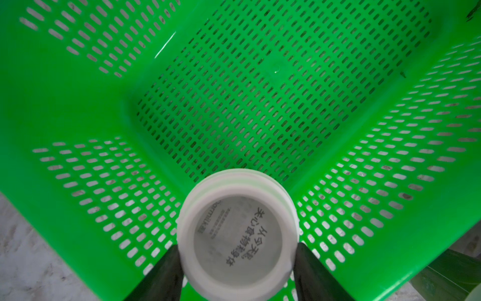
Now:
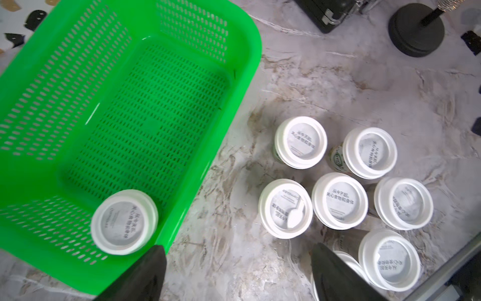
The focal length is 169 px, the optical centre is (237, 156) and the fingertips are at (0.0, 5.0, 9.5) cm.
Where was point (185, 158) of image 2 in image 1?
[312, 143]
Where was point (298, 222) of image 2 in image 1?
out of view
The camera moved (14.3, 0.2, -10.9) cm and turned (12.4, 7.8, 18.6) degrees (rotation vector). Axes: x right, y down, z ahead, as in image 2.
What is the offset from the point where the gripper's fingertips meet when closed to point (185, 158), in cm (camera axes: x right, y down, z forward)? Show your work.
Same point in image 1: (312, 143)
Lens distortion: small
With the camera's turn undone = (312, 143) rotated by (-12.4, -7.8, -18.6) degrees = (284, 160)
Shift in x = 284 - 185 = 99 px
Pixels from centre = 284 - 237 = 47 px
Depth = (focal length * move right - pixels from centre * move ahead) / shift = (169 * 14.3 - 47 * (-10.9)) / 99 = (2416.7 - (-512.3)) / 99 = 2929 / 99 = 29.6 cm
Right of the camera = (x - centre x) * depth / focal length = (185 - 237) * 29.6 / 169 = -9.1 cm
Down from the camera = (y - centre y) * depth / focal length = (158 - 156) * 29.6 / 169 = 0.4 cm
Offset = (right, down, depth) - fingertips = (-9.1, 0.4, 29.6) - (0.0, 5.0, 9.5) = (-9.1, -4.6, 20.1) cm
If I closed now, would that point be between the fingertips? no
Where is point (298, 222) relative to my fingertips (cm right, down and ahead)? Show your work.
Same point in image 1: out of view, so can't triangulate
Estimated depth: about 21.9 cm
Right of the camera: about 8.0 cm
Down from the camera: about 8.0 cm
Offset = (right, down, depth) - fingertips = (8.0, 8.0, 21.9) - (0.0, 5.0, 9.5) = (8.0, 3.0, 12.4) cm
If I closed now, would that point be between the fingertips? no
